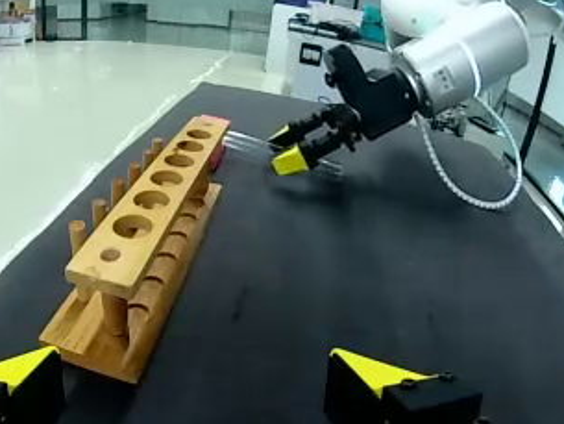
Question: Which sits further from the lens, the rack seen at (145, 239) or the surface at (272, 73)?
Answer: surface at (272, 73)

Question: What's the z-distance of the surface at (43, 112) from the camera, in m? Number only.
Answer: 2.80

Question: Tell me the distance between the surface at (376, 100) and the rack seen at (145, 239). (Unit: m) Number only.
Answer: 0.33

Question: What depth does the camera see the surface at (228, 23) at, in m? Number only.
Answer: 5.38

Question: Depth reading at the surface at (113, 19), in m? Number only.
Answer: 5.20

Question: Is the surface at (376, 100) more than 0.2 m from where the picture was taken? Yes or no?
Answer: Yes.

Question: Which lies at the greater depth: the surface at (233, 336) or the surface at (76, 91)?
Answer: surface at (76, 91)

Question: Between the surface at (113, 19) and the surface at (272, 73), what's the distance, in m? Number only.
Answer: 3.10

